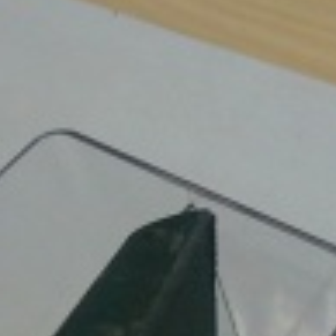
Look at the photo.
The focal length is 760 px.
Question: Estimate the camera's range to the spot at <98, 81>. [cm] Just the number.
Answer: 36.9

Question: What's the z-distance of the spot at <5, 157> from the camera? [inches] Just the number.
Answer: 13.7

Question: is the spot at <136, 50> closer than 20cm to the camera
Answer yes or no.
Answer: No.

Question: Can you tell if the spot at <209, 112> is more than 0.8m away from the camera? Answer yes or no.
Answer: No.

